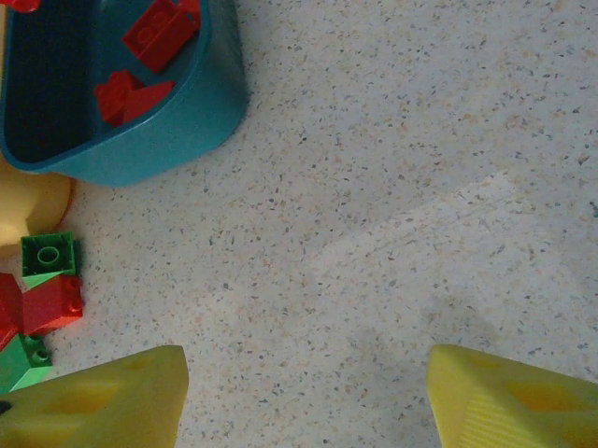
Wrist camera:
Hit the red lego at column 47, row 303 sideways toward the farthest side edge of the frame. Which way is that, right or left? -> right
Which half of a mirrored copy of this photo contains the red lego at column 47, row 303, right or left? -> right
